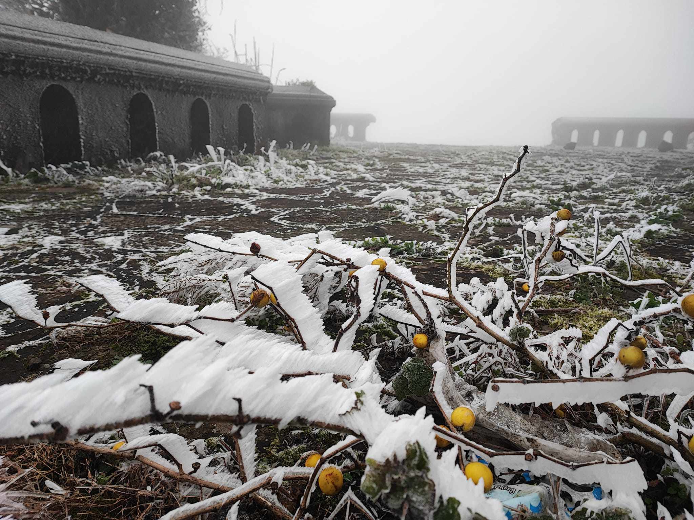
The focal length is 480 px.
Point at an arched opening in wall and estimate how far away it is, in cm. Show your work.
Pixel: (59, 126)
Endpoints: (54, 84), (63, 163)
Apparent size = sqrt((63 - 54)^2 + (163 - 84)^2) = 80 px
Actual size: about 40.0 cm
Distance = focal length * actual size / apparent size = 480 * 40.0 / 80 = 240.0 cm
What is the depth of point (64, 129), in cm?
250.5
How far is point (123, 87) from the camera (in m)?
2.359
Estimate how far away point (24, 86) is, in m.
2.025
